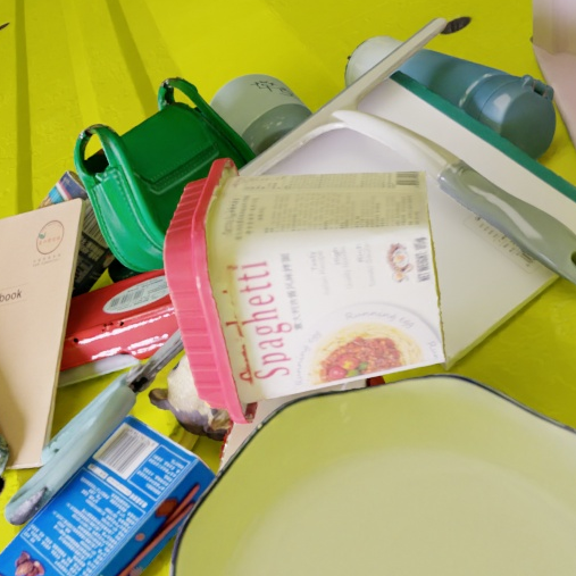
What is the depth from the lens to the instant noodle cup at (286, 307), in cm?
52.7
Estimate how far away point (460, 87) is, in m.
0.763
